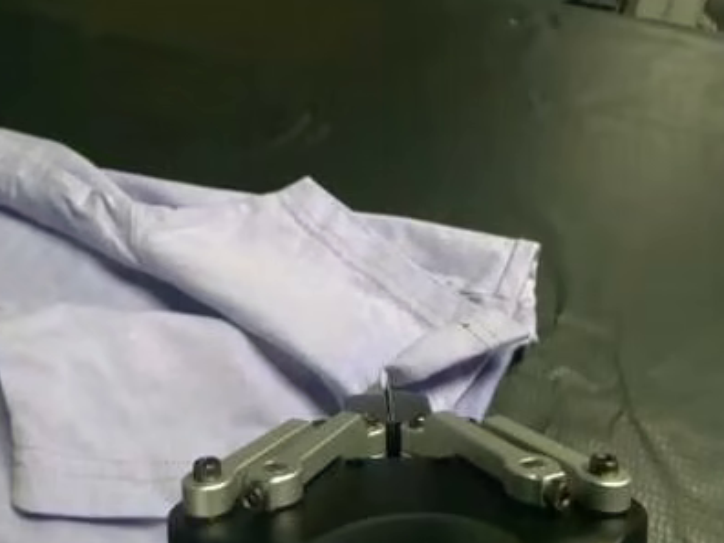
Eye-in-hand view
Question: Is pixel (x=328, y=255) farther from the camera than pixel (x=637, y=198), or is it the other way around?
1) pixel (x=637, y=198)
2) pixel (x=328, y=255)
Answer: 1) pixel (x=637, y=198)

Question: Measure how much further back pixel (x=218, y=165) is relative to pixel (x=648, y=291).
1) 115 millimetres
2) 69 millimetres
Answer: 2) 69 millimetres

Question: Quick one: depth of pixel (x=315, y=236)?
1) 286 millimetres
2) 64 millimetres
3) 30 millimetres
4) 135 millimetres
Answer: 1) 286 millimetres

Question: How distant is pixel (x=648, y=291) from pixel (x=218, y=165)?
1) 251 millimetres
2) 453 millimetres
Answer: 1) 251 millimetres

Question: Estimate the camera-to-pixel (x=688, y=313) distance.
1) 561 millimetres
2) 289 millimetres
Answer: 2) 289 millimetres

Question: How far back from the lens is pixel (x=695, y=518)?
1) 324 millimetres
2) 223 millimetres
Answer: 2) 223 millimetres

